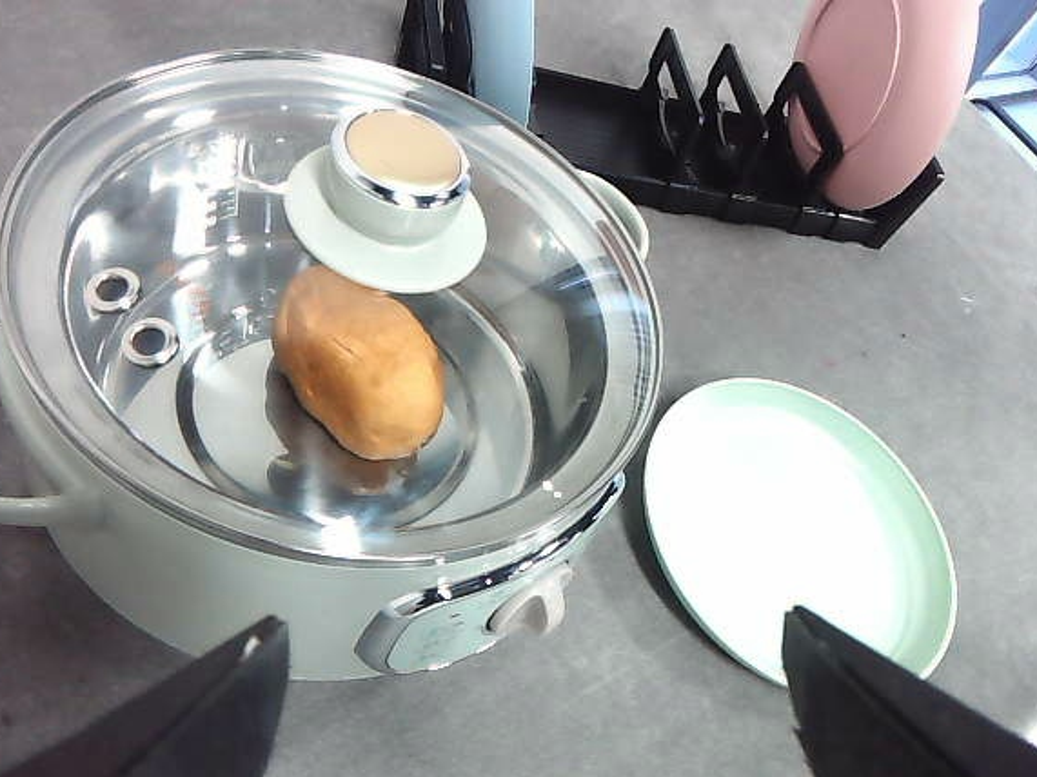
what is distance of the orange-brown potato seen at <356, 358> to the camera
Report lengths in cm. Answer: The camera is 33.9 cm from the orange-brown potato seen at <356, 358>.
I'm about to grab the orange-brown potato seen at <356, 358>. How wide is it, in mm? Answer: Approximately 85 mm.
